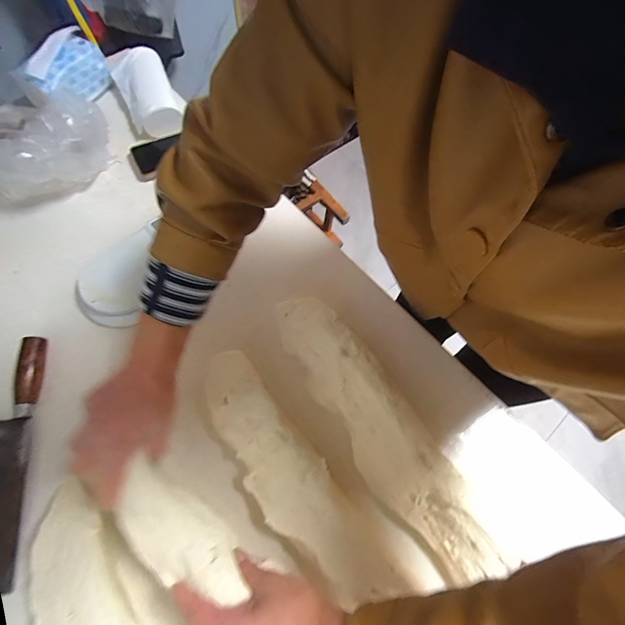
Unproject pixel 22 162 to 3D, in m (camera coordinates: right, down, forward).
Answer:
(-0.416, -0.216, 0.480)

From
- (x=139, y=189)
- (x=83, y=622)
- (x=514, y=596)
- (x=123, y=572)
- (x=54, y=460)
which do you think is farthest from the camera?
(x=139, y=189)

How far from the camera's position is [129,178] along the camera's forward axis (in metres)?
0.612

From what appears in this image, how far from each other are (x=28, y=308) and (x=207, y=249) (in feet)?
1.357

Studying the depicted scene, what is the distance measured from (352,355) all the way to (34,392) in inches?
16.52

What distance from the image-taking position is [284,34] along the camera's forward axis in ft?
0.704

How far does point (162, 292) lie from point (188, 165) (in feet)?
0.384

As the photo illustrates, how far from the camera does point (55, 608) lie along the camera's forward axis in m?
0.336

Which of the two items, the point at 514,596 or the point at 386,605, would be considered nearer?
the point at 514,596

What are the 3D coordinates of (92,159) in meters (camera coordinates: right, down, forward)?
(-0.362, -0.252, 0.551)

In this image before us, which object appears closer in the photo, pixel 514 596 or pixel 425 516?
pixel 514 596

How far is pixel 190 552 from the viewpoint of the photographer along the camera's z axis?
1.094 ft

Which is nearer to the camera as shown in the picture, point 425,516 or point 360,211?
point 425,516

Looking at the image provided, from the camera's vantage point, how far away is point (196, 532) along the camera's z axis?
34.3cm

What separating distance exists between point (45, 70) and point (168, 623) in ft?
2.750

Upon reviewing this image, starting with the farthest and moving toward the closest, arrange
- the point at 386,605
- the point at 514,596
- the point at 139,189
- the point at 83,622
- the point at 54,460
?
the point at 139,189, the point at 54,460, the point at 83,622, the point at 386,605, the point at 514,596

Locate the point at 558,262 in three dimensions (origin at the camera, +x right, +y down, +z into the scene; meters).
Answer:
(0.137, -0.028, 0.186)

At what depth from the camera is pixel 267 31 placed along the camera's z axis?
0.706 ft

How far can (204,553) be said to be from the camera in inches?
13.11

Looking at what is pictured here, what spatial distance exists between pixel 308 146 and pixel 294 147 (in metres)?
0.012

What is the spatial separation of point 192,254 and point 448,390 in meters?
0.380

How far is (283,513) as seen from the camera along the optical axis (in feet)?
1.212

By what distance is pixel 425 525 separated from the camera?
1.283 ft
